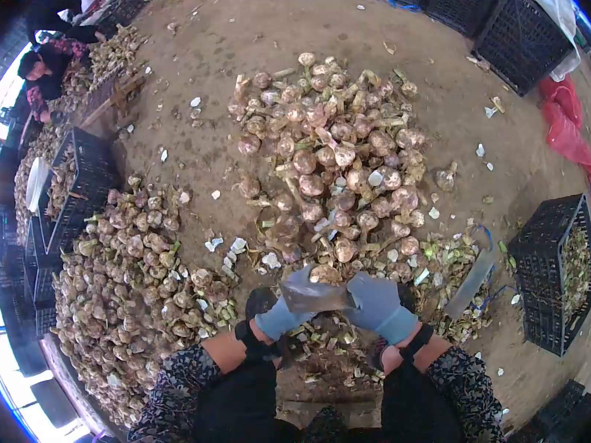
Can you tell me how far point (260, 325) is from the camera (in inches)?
12.48

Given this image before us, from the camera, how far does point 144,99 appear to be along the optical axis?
2.341ft

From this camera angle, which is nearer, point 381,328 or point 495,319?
point 381,328

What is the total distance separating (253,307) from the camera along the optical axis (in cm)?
53.8

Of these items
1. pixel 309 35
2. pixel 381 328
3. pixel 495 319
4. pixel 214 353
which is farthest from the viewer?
pixel 309 35

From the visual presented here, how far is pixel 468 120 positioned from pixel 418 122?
0.705ft

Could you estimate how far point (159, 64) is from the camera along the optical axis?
28.58 inches

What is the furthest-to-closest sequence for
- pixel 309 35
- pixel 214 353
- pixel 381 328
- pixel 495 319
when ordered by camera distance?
pixel 309 35, pixel 495 319, pixel 381 328, pixel 214 353

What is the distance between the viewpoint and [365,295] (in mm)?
339

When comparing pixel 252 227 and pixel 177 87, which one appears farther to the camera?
pixel 177 87

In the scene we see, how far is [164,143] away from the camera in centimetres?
66.0

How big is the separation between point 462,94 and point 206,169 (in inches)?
35.03

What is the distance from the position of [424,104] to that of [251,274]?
71.9 centimetres

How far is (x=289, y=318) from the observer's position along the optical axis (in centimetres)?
31.6

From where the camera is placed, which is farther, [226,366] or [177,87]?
[177,87]

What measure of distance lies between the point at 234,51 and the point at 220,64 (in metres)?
0.073

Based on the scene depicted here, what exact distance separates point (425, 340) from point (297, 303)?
9.00 inches

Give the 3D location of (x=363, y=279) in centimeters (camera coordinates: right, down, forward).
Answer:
(11.1, 9.5, 35.3)

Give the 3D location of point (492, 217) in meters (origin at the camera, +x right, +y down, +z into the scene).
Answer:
(0.600, -0.009, 0.504)

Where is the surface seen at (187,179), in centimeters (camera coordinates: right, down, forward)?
(-33.0, -12.5, 63.4)

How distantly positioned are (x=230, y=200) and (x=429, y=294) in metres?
0.603

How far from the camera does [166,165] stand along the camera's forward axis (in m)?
0.649

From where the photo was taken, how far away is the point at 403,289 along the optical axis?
0.509 meters
